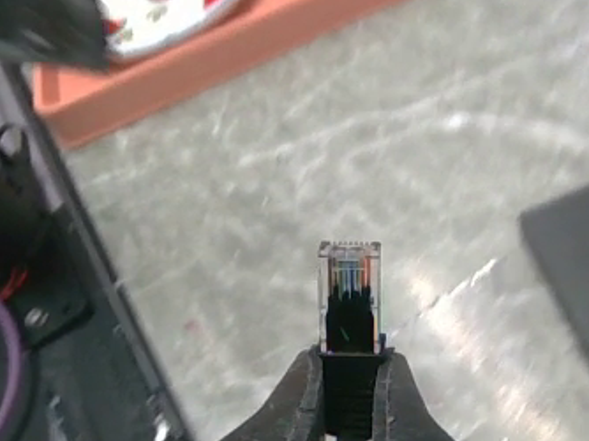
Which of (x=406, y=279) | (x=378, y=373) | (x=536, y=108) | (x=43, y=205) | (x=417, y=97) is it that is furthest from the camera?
(x=43, y=205)

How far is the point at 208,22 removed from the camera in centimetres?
60.6

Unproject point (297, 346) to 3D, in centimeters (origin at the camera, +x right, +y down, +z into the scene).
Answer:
(0.2, 7.9, 43.3)

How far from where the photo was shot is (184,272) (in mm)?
500

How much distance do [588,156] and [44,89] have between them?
1.465 ft

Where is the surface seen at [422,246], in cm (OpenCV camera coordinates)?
(8.3, 1.7, 44.3)

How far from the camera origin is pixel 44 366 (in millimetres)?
490

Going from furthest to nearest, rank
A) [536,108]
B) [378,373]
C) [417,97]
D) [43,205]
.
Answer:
[43,205] → [417,97] → [536,108] → [378,373]

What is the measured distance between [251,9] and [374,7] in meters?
0.11

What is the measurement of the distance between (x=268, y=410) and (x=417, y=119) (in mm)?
423

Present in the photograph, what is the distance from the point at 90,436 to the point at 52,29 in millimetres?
361

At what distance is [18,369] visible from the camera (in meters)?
0.47

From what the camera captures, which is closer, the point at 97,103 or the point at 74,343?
the point at 74,343

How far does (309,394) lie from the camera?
11.5 centimetres

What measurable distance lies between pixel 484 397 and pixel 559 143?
184mm

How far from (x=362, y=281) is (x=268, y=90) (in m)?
0.47

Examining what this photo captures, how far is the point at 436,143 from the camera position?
48.7 cm

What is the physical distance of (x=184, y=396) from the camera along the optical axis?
442mm

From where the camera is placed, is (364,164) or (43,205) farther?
(43,205)

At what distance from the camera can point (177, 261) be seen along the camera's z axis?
50.8 centimetres

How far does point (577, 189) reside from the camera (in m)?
0.40

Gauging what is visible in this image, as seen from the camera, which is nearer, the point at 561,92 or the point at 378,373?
the point at 378,373

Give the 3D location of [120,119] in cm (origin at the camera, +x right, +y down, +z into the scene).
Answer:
(-14.3, -8.3, 61.2)
